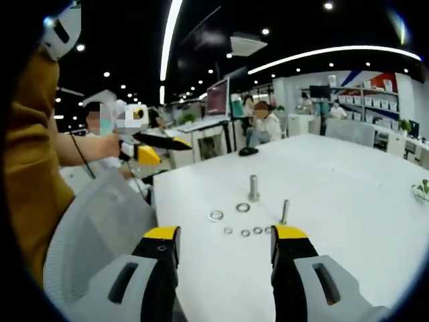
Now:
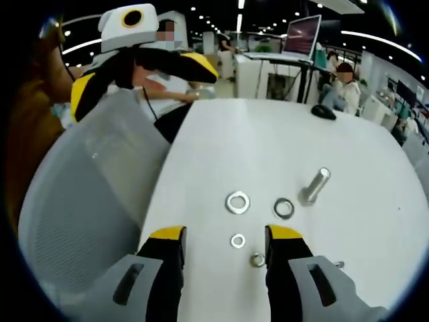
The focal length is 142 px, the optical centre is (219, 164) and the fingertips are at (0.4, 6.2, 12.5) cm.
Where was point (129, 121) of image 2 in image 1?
[122, 189]
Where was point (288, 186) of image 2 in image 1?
[240, 197]
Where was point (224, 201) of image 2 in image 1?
[207, 218]
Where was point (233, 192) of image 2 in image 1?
[210, 212]
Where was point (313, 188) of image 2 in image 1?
[253, 190]
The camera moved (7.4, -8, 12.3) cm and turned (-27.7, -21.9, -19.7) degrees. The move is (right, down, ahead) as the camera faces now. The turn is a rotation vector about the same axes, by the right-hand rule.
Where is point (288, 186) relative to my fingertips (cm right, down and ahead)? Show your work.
Same point in image 1: (240, 197)
Lens distortion: small
Corrected for the turn = (240, 197) rotated by (27.7, 21.9, 19.7) degrees = (299, 144)
Disparity in y = 144 - 186 = -42 px
Pixels from centre = 144 - 164 = -20 px
Depth = (focal length * move down - pixels from centre * move ahead) / disparity = (142 * (-8) - (-20) * 12.3) / (-42) = (-1136 - (-246)) / (-42) = -890 / (-42) = 21.2 cm
Right of the camera: about 11.3 cm
Down from the camera: about 3.6 cm
Offset = (right, down, depth) - fingertips = (11.3, 3.6, 21.2) - (0.4, 6.2, 12.5) = (10.9, -2.6, 8.7) cm
Is that point where the fingertips would close? no
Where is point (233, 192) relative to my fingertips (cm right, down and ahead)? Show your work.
Same point in image 1: (210, 212)
Lens distortion: small
Corrected for the turn = (210, 212) rotated by (27.7, 21.9, 19.7) degrees = (261, 146)
Disparity in y = 146 - 192 = -46 px
Pixels from centre = 146 - 164 = -18 px
Depth = (focal length * move down - pixels from centre * move ahead) / disparity = (142 * (-8) - (-18) * 12.3) / (-46) = (-1136 - (-221.4)) / (-46) = -914.6 / (-46) = 19.9 cm
Right of the camera: about 2.1 cm
Down from the camera: about 4.1 cm
Offset = (right, down, depth) - fingertips = (2.1, 4.1, 19.9) - (0.4, 6.2, 12.5) = (1.7, -2.1, 7.4) cm
Is that point where the fingertips would close? no
